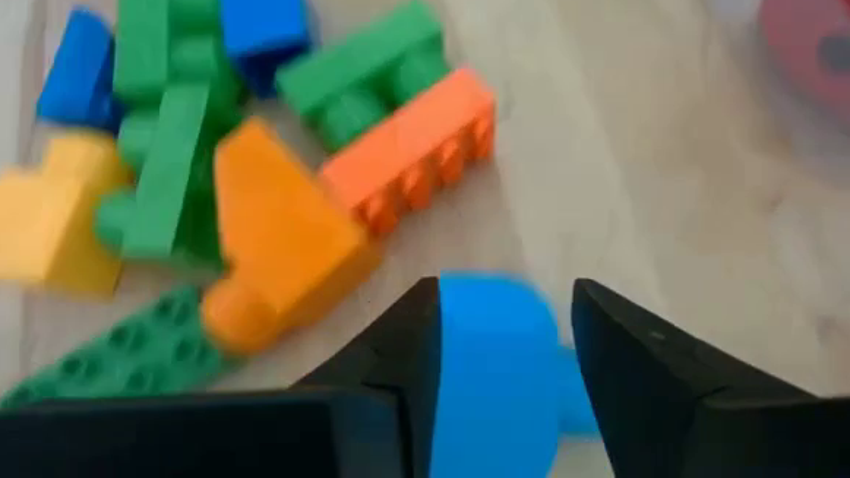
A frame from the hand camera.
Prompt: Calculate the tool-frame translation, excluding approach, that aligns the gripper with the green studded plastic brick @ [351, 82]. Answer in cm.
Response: 5.1 centimetres left, then 4.2 centimetres up

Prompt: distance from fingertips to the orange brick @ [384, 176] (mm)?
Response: Approx. 67 millimetres

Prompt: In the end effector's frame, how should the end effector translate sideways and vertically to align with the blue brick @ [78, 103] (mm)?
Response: 148 millimetres left, then 35 millimetres up

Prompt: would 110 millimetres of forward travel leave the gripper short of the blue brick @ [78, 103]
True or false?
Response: False

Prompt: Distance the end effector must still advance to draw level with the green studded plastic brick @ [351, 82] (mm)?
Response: Approx. 78 millimetres

